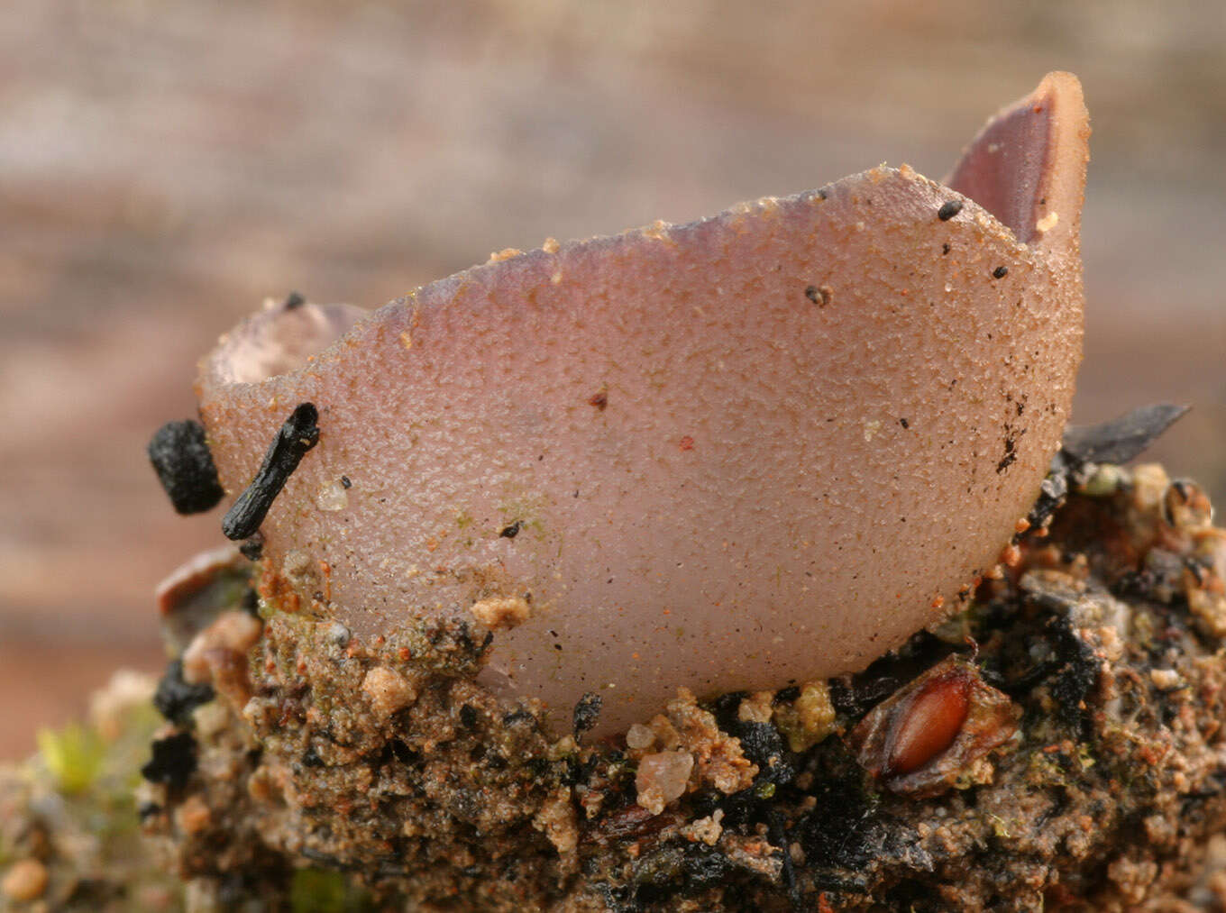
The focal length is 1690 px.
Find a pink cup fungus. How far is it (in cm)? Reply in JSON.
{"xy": [689, 429], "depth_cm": 3.1}
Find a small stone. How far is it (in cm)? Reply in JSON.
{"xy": [220, 644], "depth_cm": 3.9}
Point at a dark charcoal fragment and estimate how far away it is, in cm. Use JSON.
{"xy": [272, 472], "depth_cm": 3.2}
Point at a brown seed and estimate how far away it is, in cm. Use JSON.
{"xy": [927, 723], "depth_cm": 3.4}
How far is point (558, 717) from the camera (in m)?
0.033
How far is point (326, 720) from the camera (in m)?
0.034
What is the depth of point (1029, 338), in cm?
3.3
